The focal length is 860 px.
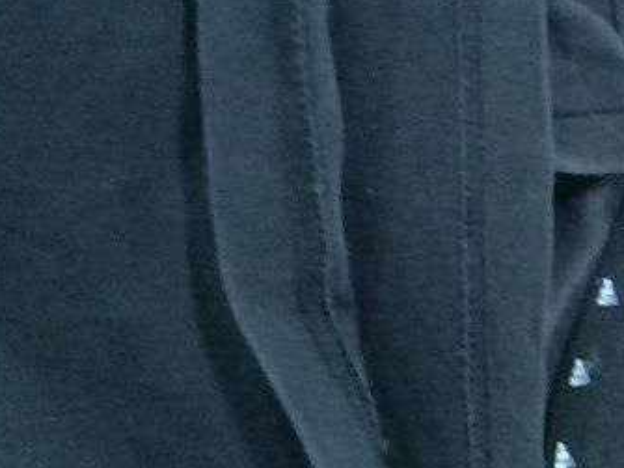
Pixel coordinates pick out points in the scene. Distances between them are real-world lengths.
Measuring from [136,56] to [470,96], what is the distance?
7.2 cm

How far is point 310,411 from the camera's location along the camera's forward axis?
0.182 m

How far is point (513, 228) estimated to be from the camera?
187 mm

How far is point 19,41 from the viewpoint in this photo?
0.186m

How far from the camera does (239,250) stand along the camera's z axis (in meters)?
0.186

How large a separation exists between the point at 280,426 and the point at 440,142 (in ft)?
0.231

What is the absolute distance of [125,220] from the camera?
0.607 ft

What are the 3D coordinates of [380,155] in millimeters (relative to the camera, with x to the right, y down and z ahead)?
(15, -17, 190)

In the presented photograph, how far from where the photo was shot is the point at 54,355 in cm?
18.1

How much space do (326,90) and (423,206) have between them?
33 millimetres

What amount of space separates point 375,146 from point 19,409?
0.297 feet

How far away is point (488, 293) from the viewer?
0.186m

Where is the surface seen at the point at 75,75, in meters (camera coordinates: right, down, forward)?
(-0.048, -0.033, 0.187)

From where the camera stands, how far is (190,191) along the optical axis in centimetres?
18.7

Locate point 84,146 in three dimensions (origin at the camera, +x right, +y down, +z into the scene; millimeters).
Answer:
(-46, -18, 186)

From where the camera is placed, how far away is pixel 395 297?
187 mm

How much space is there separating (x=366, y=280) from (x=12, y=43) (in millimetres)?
87

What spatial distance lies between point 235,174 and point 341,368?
47mm
